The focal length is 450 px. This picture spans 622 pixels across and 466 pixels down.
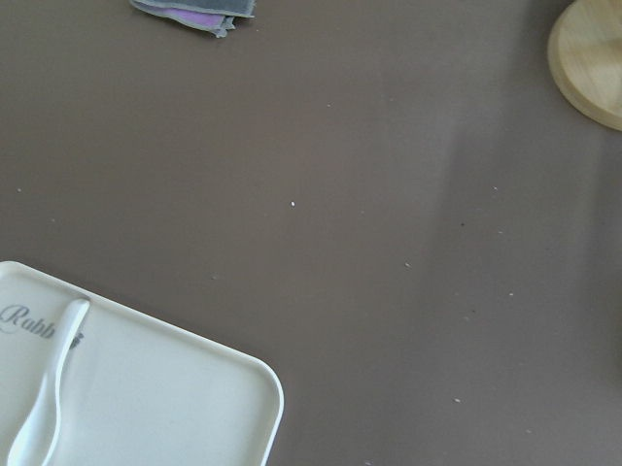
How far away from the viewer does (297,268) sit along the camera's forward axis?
0.39m

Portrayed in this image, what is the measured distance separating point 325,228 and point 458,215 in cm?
11.5

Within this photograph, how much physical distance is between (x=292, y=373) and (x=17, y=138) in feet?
1.21

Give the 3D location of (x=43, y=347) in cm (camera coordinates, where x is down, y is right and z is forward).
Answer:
(10.3, -23.9, 39.8)

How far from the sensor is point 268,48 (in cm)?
45.0

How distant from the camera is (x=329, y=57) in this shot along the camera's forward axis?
439 millimetres

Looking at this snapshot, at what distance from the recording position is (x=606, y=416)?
333 mm

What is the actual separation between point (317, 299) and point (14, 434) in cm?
28.4

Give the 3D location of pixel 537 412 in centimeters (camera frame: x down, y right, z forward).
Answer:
(13.7, 17.1, 34.0)

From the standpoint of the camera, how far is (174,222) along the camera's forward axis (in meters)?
0.41

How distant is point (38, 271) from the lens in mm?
406

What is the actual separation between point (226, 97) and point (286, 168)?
9.8 cm

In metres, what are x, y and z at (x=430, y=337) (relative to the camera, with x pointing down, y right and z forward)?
(0.086, 0.095, 0.363)

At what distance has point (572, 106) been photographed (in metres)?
0.40

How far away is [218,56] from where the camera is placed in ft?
1.49

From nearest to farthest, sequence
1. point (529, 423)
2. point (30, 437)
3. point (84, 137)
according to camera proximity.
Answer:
point (529, 423) < point (30, 437) < point (84, 137)

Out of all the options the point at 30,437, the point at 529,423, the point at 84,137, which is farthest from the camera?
the point at 84,137

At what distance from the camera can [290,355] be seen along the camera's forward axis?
0.37 metres

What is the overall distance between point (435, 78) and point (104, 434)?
16.84 inches

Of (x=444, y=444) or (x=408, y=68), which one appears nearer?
(x=444, y=444)

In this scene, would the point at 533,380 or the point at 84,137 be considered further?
the point at 84,137

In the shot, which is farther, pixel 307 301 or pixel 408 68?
pixel 408 68

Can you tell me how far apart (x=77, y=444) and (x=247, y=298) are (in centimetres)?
18.5
